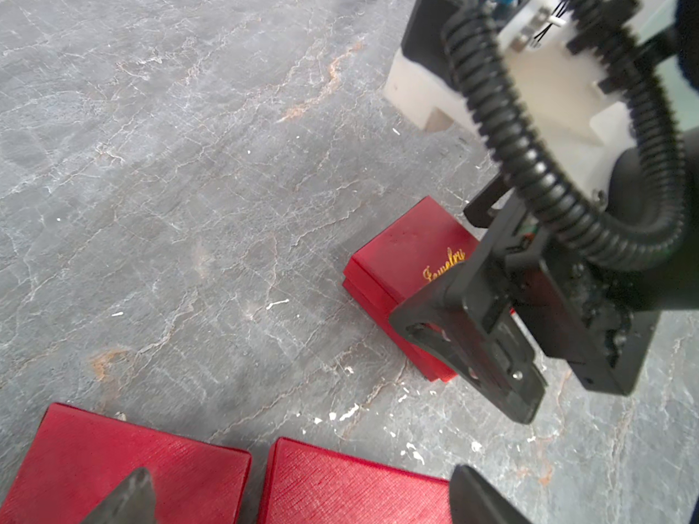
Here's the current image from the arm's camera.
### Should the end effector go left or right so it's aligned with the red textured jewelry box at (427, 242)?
Right

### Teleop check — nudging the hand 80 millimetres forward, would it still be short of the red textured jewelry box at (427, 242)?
Yes

